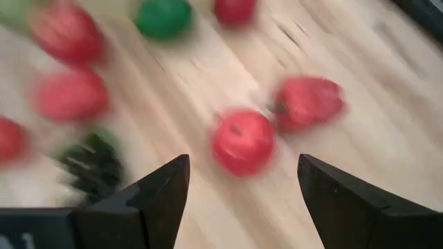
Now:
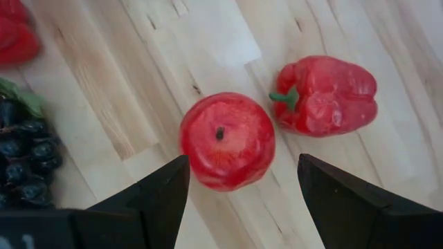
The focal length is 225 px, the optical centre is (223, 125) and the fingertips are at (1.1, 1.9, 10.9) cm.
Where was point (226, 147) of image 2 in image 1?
[240, 142]
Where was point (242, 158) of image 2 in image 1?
[251, 147]
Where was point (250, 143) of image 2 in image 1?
[256, 137]
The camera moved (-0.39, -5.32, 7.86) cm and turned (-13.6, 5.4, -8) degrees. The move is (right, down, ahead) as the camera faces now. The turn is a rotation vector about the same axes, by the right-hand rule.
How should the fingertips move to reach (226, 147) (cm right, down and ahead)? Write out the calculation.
In image 1: (240, 142)
Lens distortion: small
With the camera's turn undone = (240, 142) rotated by (13.6, -5.4, 8) degrees = (220, 89)
Disparity in y = 89 − 147 = -58 px
Pixels from centre = 89 − 125 = -36 px
Depth = (focal length × move down − pixels from centre × move ahead) ÷ disparity = (225 × (-5.32) − (-36) × 7.86) ÷ (-58) = (-1197 − (-282.96)) ÷ (-58) = -914.04 ÷ (-58) = 15.8 cm
Right of the camera = (x − centre x) × depth ÷ focal length = (226 − 223) × 15.8 ÷ 225 = 0.2 cm
Down from the camera = (y − centre y) × depth ÷ focal length = (147 − 125) × 15.8 ÷ 225 = 1.5 cm
From the fingertips = (right, down, depth) − fingertips = (0.2, 1.5, 15.8) − (1.1, 1.9, 10.9) = (-0.9, -0.4, 4.9) cm
Would the fingertips close on that exact spot? no
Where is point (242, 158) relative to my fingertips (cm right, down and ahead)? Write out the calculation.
In image 1: (251, 147)
Lens distortion: small
With the camera's turn undone = (251, 147) rotated by (13.6, -5.4, 8) degrees = (230, 96)
Disparity in y = 96 − 158 = -62 px
Pixels from centre = 96 − 125 = -29 px
Depth = (focal length × move down − pixels from centre × move ahead) ÷ disparity = (225 × (-5.32) − (-29) × 7.86) ÷ (-62) = (-1197 − (-227.94)) ÷ (-62) = -969.06 ÷ (-62) = 15.6 cm
Right of the camera = (x − centre x) × depth ÷ focal length = (242 − 223) × 15.6 ÷ 225 = 1.3 cm
Down from the camera = (y − centre y) × depth ÷ focal length = (158 − 125) × 15.6 ÷ 225 = 2.3 cm
From the fingertips = (right, down, depth) − fingertips = (1.3, 2.3, 15.6) − (1.1, 1.9, 10.9) = (0.2, 0.4, 4.7) cm
Would the fingertips close on that exact spot? no
